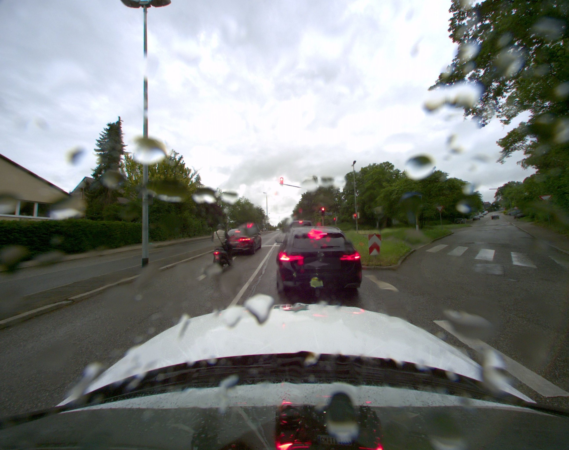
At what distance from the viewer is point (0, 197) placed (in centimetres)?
1719

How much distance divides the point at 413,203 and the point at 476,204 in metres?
54.3

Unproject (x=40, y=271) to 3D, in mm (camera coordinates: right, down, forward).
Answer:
(-10358, 1982, 8897)

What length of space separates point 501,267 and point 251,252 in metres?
9.80

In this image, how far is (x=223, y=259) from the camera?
7.43 metres

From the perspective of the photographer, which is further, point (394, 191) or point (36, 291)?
point (394, 191)

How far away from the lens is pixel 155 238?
2321 centimetres

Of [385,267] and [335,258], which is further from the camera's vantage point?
[385,267]

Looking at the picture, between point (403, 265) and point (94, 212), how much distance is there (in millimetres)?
31153

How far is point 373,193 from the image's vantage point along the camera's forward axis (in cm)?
4194

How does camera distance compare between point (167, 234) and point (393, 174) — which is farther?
point (393, 174)

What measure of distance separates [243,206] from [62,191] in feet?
194

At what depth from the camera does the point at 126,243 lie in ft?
62.4

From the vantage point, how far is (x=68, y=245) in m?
13.9

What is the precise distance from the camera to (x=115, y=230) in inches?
701

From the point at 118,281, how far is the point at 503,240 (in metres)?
20.1

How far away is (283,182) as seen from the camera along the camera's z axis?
19.4 metres

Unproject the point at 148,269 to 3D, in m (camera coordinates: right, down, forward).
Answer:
(-4.86, 1.57, 7.41)

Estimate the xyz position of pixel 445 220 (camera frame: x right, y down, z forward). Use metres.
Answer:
(44.29, -0.97, 59.90)

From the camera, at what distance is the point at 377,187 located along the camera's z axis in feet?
135

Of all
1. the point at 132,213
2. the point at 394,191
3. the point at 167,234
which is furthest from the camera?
the point at 167,234

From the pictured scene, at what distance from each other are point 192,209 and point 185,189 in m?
11.1

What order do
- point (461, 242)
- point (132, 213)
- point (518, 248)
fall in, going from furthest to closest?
point (132, 213) → point (461, 242) → point (518, 248)
